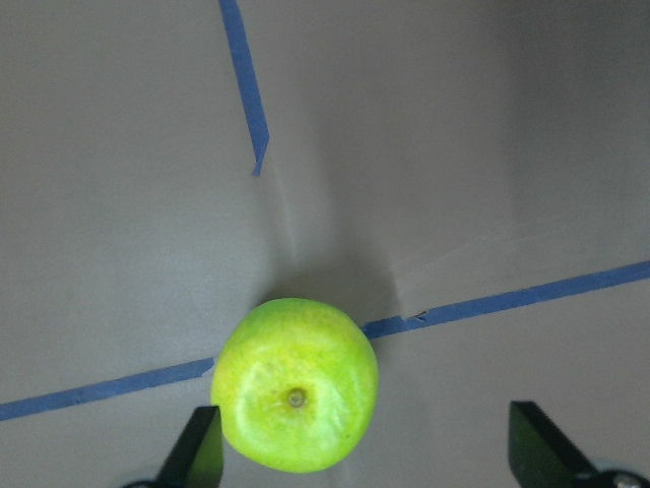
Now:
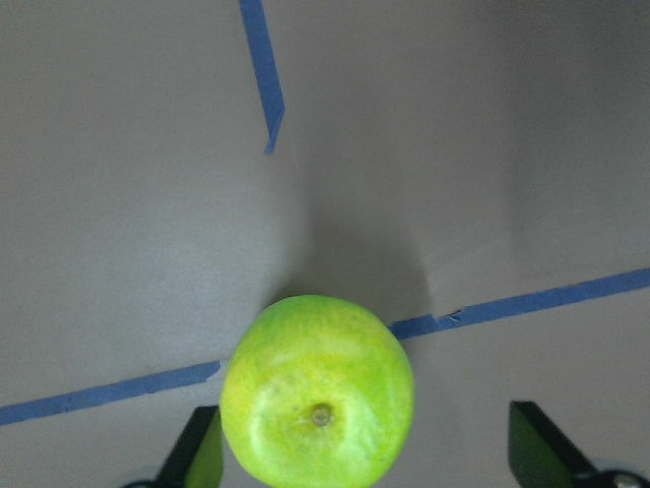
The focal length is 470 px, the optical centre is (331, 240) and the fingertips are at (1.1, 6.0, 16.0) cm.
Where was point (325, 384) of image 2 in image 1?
[298, 371]
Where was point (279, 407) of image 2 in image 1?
[260, 390]
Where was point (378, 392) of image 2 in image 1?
[344, 378]
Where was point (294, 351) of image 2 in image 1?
[272, 342]
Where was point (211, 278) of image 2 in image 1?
[206, 284]
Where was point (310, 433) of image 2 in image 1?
[286, 413]
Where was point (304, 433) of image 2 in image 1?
[281, 413]
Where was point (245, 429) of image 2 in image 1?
[231, 410]
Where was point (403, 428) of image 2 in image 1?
[366, 409]
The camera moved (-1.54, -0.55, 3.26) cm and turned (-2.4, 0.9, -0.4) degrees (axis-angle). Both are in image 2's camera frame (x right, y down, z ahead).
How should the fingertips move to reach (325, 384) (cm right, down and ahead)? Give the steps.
Match in image 1: (298, 371)
Lens distortion: small
With the camera's turn undone = (298, 371) rotated by (2.4, -0.9, 0.4) degrees = (290, 350)
Disparity in x = 290 - 325 = -35 px
Pixels from centre = 290 - 331 = -41 px
Depth = (focal length * move right - pixels from centre * move ahead) / disparity = (470 * (-1.54) - (-41) * 3.26) / (-35) = (-723.8 - (-133.66)) / (-35) = -590.14 / (-35) = 16.9 cm
Right of the camera = (x - centre x) * depth / focal length = (325 - 331) * 16.9 / 470 = -0.2 cm
Down from the camera = (y - centre y) * depth / focal length = (384 - 240) * 16.9 / 470 = 5.2 cm
Offset = (right, down, depth) - fingertips = (-0.2, 5.2, 16.9) - (1.1, 6.0, 16.0) = (-1.3, -0.8, 0.9) cm
Is that point where the fingertips would close? maybe
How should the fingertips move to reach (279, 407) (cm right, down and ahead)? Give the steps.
Match in image 1: (260, 390)
Lens distortion: small
With the camera's turn undone = (260, 390) rotated by (2.4, -0.9, 0.4) degrees = (252, 368)
Disparity in y = 368 - 407 = -39 px
Pixels from centre = 368 - 240 = 128 px
Depth = (focal length * move down - pixels from centre * move ahead) / disparity = (470 * (-0.55) - 128 * 3.26) / (-39) = (-258.5 - 417.28) / (-39) = -675.78 / (-39) = 17.3 cm
Right of the camera = (x - centre x) * depth / focal length = (279 - 331) * 17.3 / 470 = -1.9 cm
Down from the camera = (y - centre y) * depth / focal length = (407 - 240) * 17.3 / 470 = 6.1 cm
Offset = (right, down, depth) - fingertips = (-1.9, 6.1, 17.3) - (1.1, 6.0, 16.0) = (-3.0, 0.1, 1.3) cm
Is that point where the fingertips would close? maybe
